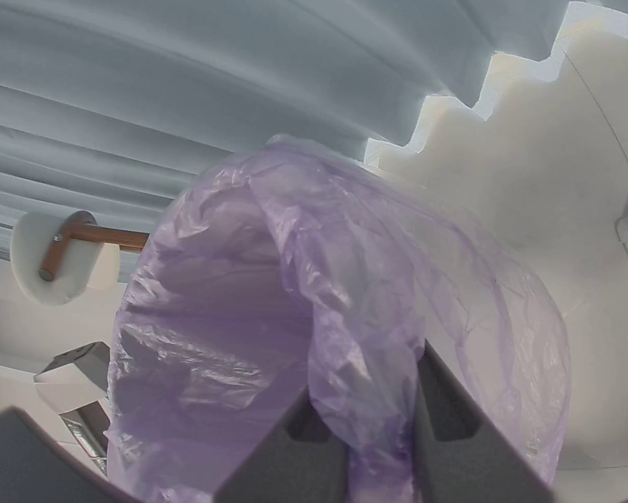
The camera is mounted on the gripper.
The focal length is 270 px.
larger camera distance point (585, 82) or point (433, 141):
point (433, 141)
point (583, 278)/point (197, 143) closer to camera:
point (583, 278)
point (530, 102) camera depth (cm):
35.0
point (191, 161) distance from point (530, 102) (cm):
82.3
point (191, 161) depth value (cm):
69.0
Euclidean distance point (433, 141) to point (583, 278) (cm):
44.5
